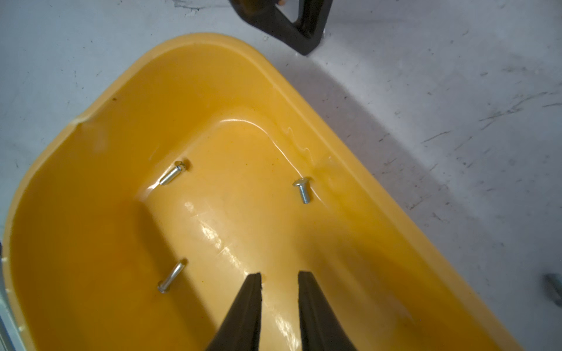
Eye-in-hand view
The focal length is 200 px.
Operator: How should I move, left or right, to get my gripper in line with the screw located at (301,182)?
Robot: Right.
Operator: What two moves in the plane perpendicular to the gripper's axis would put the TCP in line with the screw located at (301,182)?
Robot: 1.6 cm right; 2.0 cm up.
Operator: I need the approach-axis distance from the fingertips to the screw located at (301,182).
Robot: 6.0 cm.
